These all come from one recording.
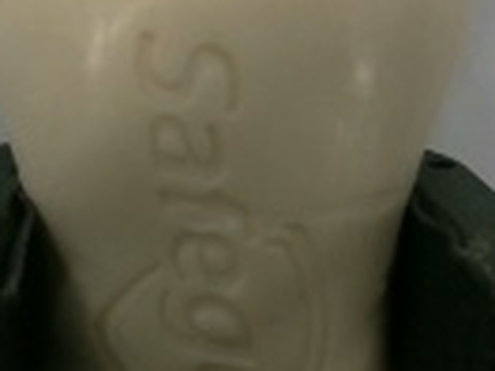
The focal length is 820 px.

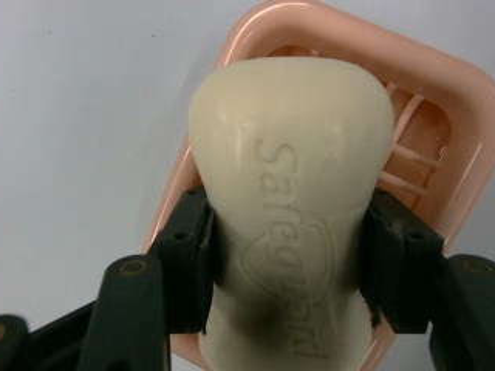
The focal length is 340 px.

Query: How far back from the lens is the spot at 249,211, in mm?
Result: 78 millimetres.
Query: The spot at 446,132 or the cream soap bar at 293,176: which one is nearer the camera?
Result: The cream soap bar at 293,176.
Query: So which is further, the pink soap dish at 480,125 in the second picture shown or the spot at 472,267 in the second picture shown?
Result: The pink soap dish at 480,125 in the second picture shown.
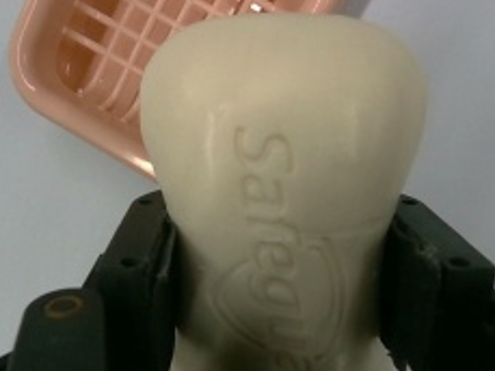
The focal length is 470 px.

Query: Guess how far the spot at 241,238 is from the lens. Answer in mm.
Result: 78 millimetres.
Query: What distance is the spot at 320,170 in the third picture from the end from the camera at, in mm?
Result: 78 millimetres.
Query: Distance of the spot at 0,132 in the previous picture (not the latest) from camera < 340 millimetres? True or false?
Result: True.
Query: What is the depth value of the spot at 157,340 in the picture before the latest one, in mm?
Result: 51 millimetres.
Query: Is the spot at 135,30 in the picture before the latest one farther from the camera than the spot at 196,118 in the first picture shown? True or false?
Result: True.
